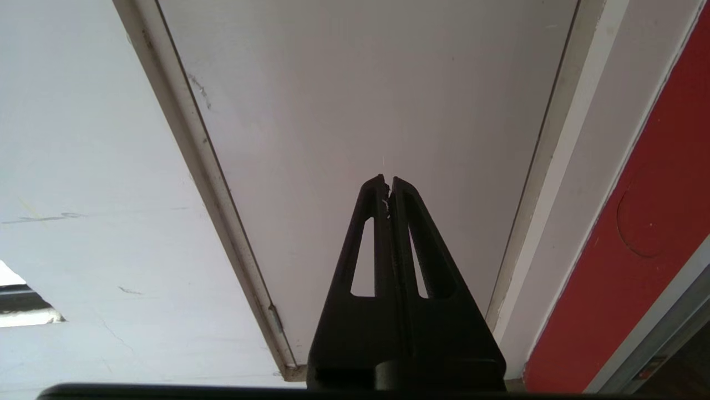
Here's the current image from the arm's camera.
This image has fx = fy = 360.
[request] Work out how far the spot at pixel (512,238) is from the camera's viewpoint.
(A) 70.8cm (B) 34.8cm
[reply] A
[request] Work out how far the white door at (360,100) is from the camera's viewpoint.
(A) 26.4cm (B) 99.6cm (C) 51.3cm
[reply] C
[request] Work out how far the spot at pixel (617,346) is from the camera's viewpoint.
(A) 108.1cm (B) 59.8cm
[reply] B
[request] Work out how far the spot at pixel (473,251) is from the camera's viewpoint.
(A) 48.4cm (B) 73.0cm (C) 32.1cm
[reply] B
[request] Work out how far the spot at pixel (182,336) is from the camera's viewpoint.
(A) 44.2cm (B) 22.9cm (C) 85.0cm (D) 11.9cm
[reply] C
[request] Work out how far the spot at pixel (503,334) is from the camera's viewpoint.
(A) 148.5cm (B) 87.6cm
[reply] B
